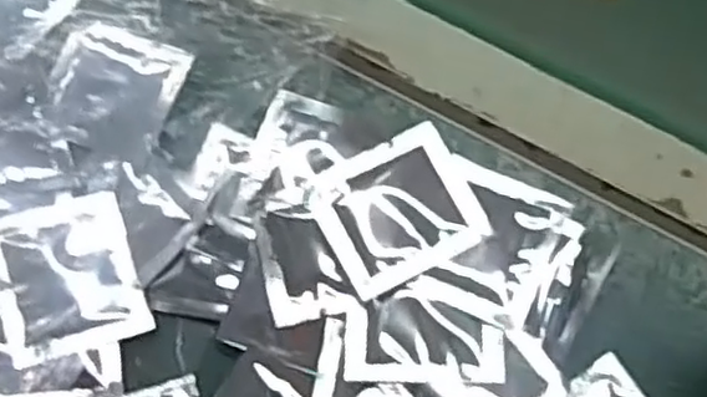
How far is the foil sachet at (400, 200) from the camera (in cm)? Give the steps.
Edge pixels: (333, 255), (466, 181)
Real size ≈ 7.1 cm
Size in the image = √((466 - 333)² + (255 - 181)²) = 152 px
Focal length ≈ 820 px
Depth = focal length · real size / size in the image = 820 · 7.1 / 152 = 38.3 cm
